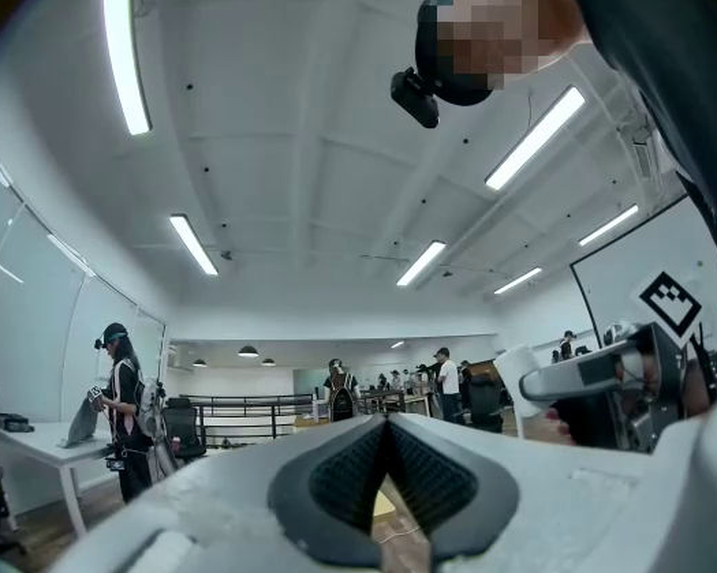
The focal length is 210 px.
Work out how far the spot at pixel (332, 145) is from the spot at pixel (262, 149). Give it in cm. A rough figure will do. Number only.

80

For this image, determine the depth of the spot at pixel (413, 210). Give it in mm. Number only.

2935

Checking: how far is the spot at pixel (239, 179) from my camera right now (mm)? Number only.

2411

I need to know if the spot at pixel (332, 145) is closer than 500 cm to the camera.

yes

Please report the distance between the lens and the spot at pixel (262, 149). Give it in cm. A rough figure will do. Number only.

211

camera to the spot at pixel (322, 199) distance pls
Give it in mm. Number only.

2892

